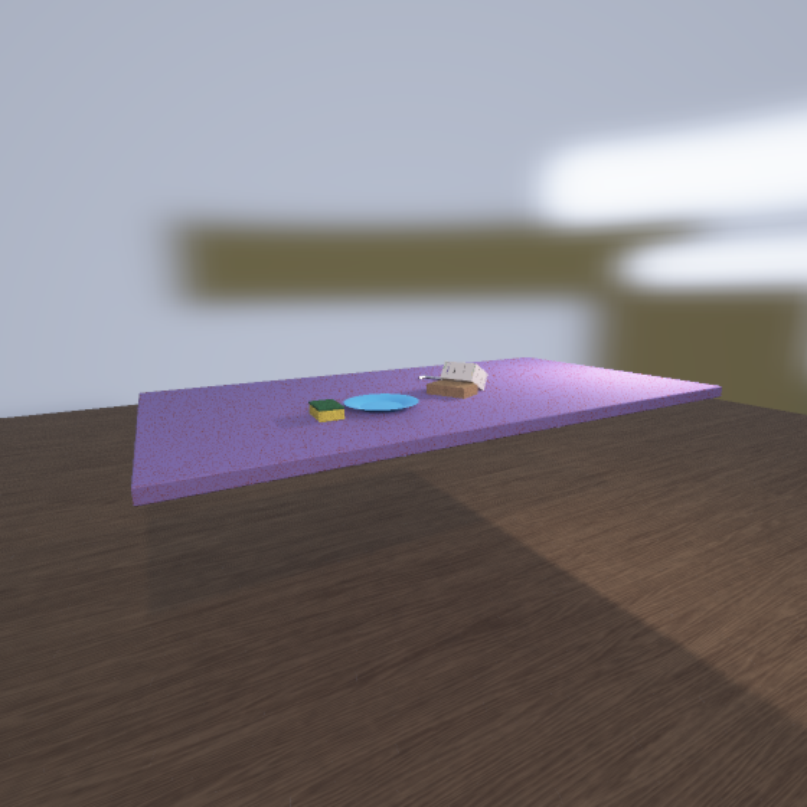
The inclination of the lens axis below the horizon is 13 degrees.
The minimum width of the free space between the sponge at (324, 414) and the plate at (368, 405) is 2.4 cm.
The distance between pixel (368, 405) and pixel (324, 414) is 15.5 cm.
